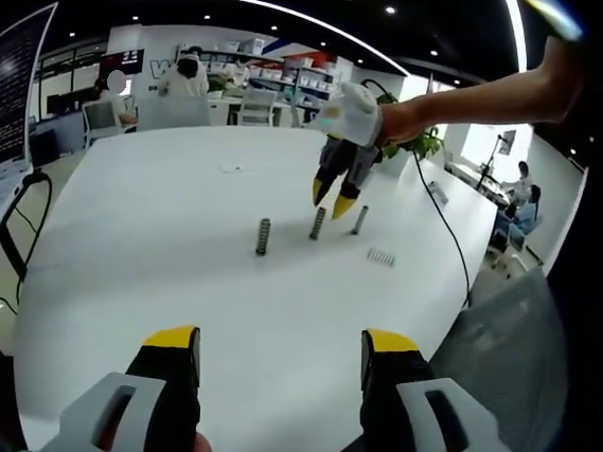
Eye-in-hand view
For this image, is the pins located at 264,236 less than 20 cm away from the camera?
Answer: No
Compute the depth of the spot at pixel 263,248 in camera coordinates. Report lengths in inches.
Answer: Close to 12.4 in.
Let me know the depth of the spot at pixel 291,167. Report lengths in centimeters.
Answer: About 66.3 cm.
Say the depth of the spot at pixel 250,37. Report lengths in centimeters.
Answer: It's roughly 394.7 cm from the lens.
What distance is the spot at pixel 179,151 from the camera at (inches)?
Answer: Its depth is about 24.1 in.
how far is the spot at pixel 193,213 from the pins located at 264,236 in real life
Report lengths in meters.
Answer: Straight line: 0.162 m.
